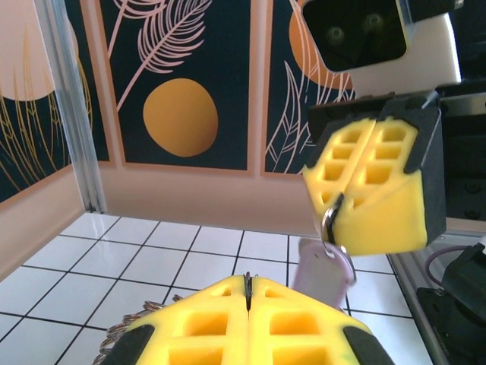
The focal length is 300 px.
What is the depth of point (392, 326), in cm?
45.6
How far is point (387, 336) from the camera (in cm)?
44.0
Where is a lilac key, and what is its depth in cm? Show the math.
Pixel: (326, 275)
Edges: (299, 263), (354, 284)
Size in the image = sqrt((354 - 299)^2 + (284 - 263)^2) = 59 px
Actual size ≈ 2.2 cm
Distance from the camera = focal length * actual size / size in the image = 300 * 2.2 / 59 = 11.2 cm
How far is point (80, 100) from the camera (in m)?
0.691
